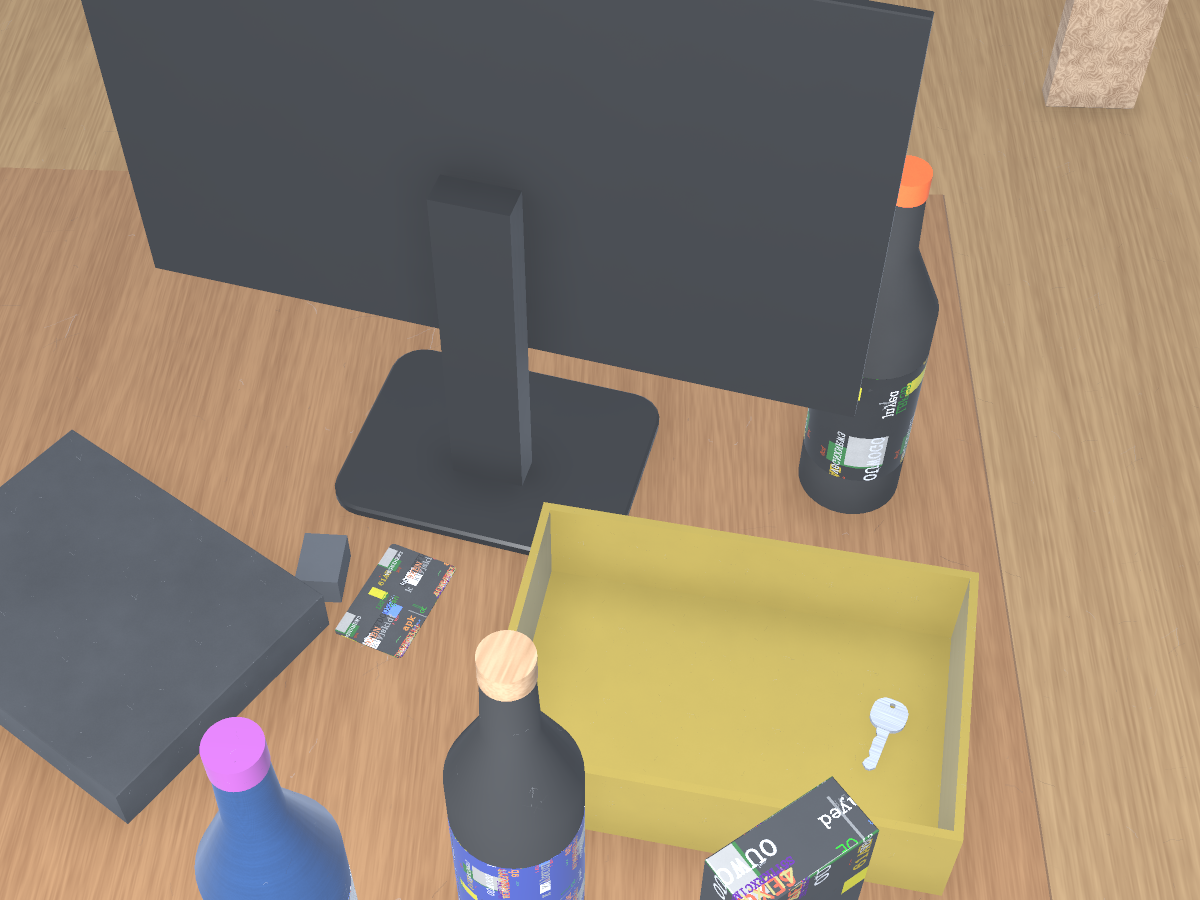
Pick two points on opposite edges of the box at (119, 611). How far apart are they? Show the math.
Actual size ≈ 19.7 cm
Opposite edges: (20, 740), (197, 513)
Size in pixels = √((197 − 20)² + (740 − 513)²) = 288 px
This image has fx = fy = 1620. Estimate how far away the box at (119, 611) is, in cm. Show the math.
Distance = focal length × actual size ÷ size in pixels = 1620 × 19.7 ÷ 288 = 110.8 cm
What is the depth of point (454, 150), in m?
1.019
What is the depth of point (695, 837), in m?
1.028
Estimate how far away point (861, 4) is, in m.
0.862
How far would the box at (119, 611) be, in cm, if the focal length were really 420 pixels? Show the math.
Distance = focal length × actual size ÷ size in pixels = 420 × 19.7 ÷ 288 = 28.7 cm
